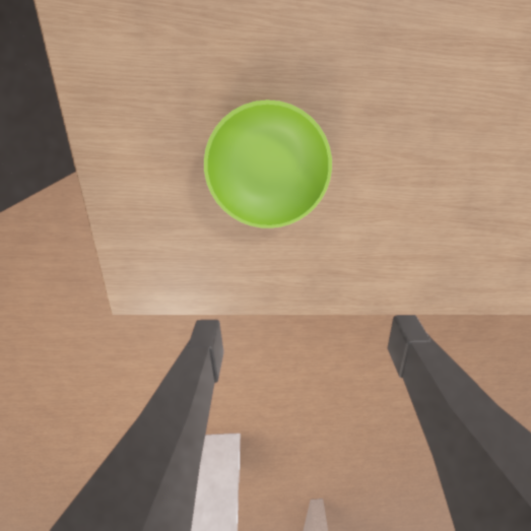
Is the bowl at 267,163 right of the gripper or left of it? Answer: It's left for the bowl.
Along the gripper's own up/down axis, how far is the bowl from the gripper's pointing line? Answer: 17mm up.
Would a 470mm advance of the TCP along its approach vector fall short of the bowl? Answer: No
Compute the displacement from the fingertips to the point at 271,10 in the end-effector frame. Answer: Approximately 13mm left, 136mm up and 215mm forward.
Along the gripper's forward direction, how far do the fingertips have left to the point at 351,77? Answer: The point at 351,77: 220mm.
